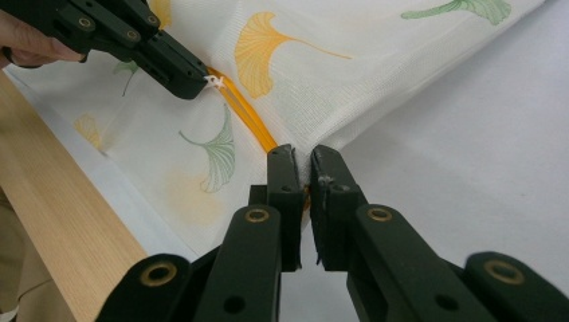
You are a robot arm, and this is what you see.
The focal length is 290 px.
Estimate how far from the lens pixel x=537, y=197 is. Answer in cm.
14.2

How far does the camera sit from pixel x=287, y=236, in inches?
3.2

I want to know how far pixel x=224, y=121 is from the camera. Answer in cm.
19.6

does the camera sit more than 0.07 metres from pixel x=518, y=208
yep

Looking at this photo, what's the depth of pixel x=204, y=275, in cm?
6.3

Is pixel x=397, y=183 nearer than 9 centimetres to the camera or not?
nope

